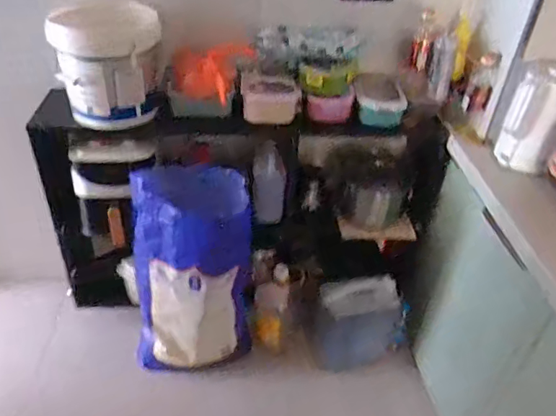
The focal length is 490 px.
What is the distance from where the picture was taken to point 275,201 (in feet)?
5.008

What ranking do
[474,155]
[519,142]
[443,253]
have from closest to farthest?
[519,142] → [474,155] → [443,253]

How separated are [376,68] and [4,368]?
156.7 cm

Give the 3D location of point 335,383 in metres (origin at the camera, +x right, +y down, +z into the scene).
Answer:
(0.183, 0.559, 1.554)

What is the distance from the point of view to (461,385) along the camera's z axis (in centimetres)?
126.2

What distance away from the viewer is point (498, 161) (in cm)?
122.0

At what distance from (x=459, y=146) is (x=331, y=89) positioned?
37.8 cm

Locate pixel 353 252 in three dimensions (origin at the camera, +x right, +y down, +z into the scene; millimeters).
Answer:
(251, 147, 1625)

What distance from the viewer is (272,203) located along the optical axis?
1.527 meters

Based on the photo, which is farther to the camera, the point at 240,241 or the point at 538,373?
the point at 240,241

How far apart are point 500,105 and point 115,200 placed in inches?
42.24

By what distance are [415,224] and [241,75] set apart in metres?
0.707

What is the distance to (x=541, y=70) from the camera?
112.6cm

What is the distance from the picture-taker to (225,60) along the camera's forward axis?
129.6 centimetres

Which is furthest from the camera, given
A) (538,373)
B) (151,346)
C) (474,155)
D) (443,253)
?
(151,346)

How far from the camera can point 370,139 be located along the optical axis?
4.524ft

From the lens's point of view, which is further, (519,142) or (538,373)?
(519,142)

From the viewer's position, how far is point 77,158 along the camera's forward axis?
132.6 centimetres

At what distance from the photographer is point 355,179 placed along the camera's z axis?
1.470 m

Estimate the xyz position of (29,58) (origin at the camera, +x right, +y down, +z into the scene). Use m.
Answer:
(-0.887, -0.534, 1.750)

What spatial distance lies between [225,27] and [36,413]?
142.7cm

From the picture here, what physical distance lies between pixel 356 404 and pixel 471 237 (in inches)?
26.31
